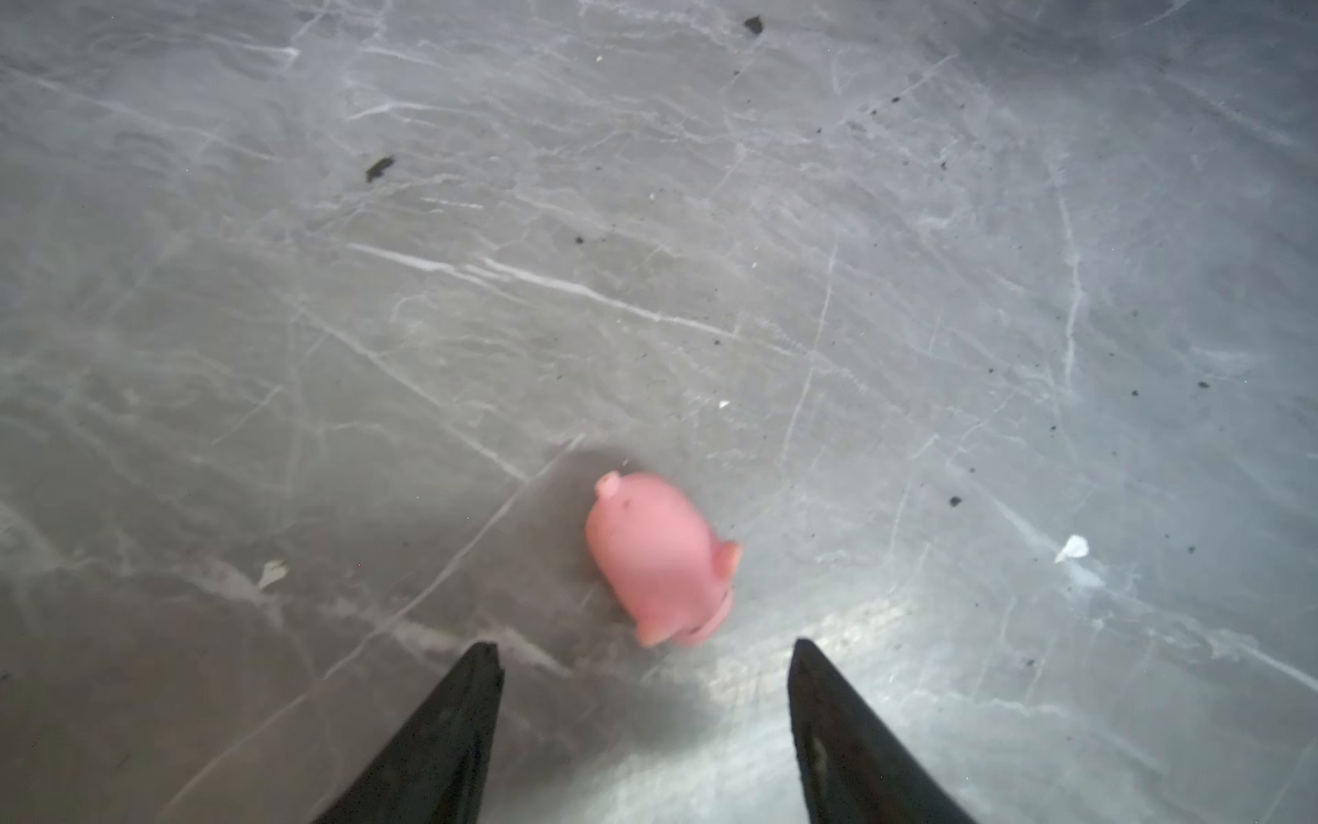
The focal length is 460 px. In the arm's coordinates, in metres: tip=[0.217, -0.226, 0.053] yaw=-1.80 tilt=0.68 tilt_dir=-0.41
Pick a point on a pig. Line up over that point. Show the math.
Pig: pixel (660, 561)
Spot straight below the gripper: (618, 620)
Gap right in the image ≈ 0.008 m
Gap up in the image ≈ 0.017 m
Image right, in the arm's axes = (cos(yaw), sin(yaw)) = (cos(-1.80), sin(-1.80)) = (-0.227, -0.974)
Image up, in the arm's axes = (-sin(yaw), cos(yaw)) = (0.974, -0.227)
Move = gap right * image right + gap up * image up = 0.008 * (-0.227, -0.974) + 0.017 * (0.974, -0.227) = (0.015, -0.012) m
Target = tip + move = (0.217, -0.226) + (0.015, -0.012) = (0.232, -0.238) m
Distance to move = sqrt(0.015^2 + (-0.012)^2) = 0.019 m
Already lined up (within 0.02 m)? 0.019 < 0.02, so yes
